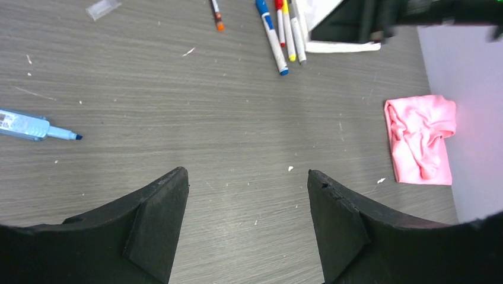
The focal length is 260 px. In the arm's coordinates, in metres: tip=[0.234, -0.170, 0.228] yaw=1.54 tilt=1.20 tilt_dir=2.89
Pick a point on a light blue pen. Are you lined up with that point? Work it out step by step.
Light blue pen: pixel (21, 125)
Where the gripper would land if lowered vertically: (167, 196)
Error right in the picture ≈ -0.154 m
Error up in the picture ≈ 0.065 m
Picture right, in the arm's axes = (cos(yaw), sin(yaw)) = (cos(1.54), sin(1.54)) = (0.031, 1.000)
Picture up, in the arm's axes = (-sin(yaw), cos(yaw)) = (-1.000, 0.031)
Move = error right × picture right + error up × picture up = -0.154 × (0.031, 1.000) + 0.065 × (-1.000, 0.031) = (-0.070, -0.152) m
Goal = tip + move = (0.234, -0.170) + (-0.070, -0.152) = (0.164, -0.322) m
Length of the move = √((-0.070)² + (-0.152)²) = 0.167 m
Lined up (within 0.02 m)? 0.167 ≥ 0.02, so no
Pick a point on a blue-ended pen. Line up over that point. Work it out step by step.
Blue-ended pen: pixel (278, 59)
Where the gripper would land if lowered vertically: (167, 196)
Error right in the picture ≈ 0.161 m
Error up in the picture ≈ 0.236 m
Picture right, in the arm's axes = (cos(yaw), sin(yaw)) = (cos(1.54), sin(1.54)) = (0.031, 1.000)
Picture up, in the arm's axes = (-sin(yaw), cos(yaw)) = (-1.000, 0.031)
Move = error right × picture right + error up × picture up = 0.161 × (0.031, 1.000) + 0.236 × (-1.000, 0.031) = (-0.231, 0.168) m
Goal = tip + move = (0.234, -0.170) + (-0.231, 0.168) = (0.003, -0.002) m
Length of the move = √((-0.231)² + 0.168²) = 0.286 m
Lined up to begin with (within 0.02 m)? 0.286 ≥ 0.02, so no
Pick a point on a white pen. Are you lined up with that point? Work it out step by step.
White pen: pixel (296, 26)
Where the gripper would land if lowered vertically: (167, 196)
Error right in the picture ≈ 0.201 m
Error up in the picture ≈ 0.317 m
Picture right, in the arm's axes = (cos(yaw), sin(yaw)) = (cos(1.54), sin(1.54)) = (0.031, 1.000)
Picture up, in the arm's axes = (-sin(yaw), cos(yaw)) = (-1.000, 0.031)
Move = error right × picture right + error up × picture up = 0.201 × (0.031, 1.000) + 0.317 × (-1.000, 0.031) = (-0.311, 0.211) m
Goal = tip + move = (0.234, -0.170) + (-0.311, 0.211) = (-0.077, 0.041) m
Length of the move = √((-0.311)² + 0.211²) = 0.376 m
Lined up (within 0.02 m)? 0.376 ≥ 0.02, so no
